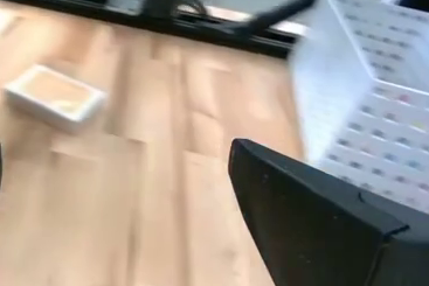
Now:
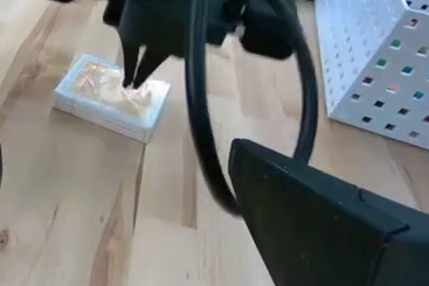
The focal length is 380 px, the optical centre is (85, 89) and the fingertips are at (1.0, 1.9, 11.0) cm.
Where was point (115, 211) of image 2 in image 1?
[109, 280]
